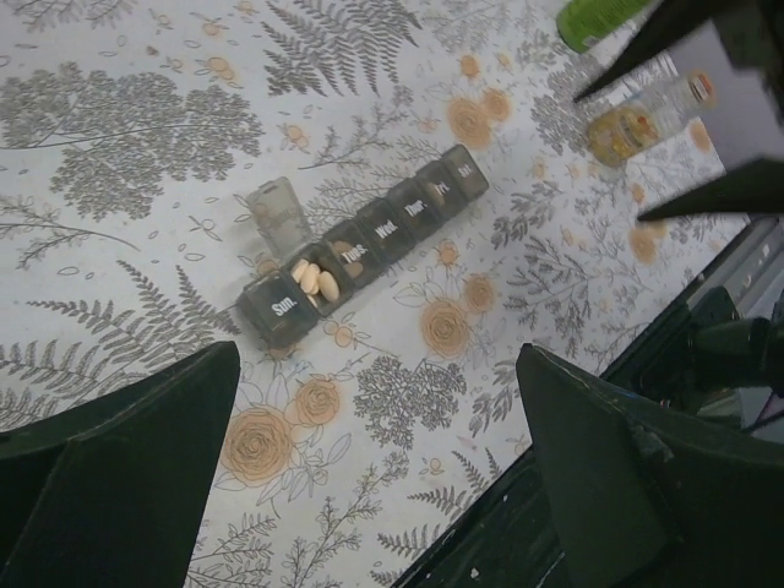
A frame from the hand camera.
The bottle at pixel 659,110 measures 1.8 in across.
